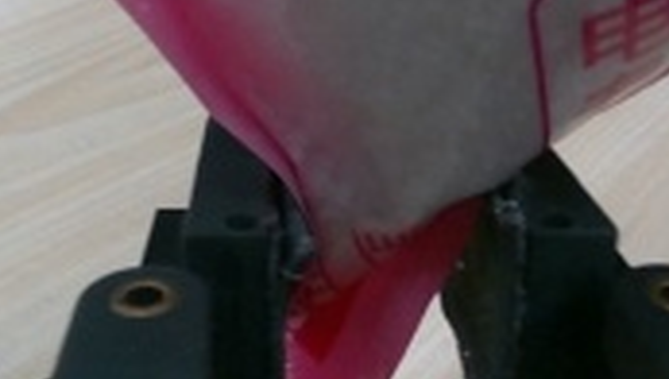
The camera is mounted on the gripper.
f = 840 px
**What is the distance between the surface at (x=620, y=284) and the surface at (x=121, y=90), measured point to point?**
17 centimetres

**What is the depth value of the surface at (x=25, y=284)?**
17 centimetres

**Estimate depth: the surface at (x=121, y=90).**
22 centimetres

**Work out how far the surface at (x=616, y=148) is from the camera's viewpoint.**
23 centimetres

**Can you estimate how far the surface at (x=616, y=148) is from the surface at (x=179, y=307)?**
18 centimetres

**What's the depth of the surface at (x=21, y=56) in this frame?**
23 centimetres

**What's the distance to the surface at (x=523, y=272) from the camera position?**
8 centimetres

